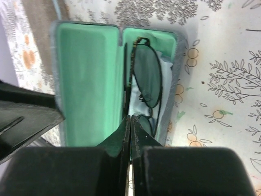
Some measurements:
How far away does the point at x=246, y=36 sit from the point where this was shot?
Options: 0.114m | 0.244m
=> 0.114m
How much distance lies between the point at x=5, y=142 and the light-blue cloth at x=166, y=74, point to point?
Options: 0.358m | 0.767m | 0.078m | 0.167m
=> 0.167m
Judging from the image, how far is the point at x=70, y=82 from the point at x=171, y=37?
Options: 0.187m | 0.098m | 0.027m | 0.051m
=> 0.098m
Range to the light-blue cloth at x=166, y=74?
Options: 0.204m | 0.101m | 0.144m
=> 0.144m
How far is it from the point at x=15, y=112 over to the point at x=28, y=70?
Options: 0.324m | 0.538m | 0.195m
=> 0.324m
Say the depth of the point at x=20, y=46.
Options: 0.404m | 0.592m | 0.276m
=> 0.404m
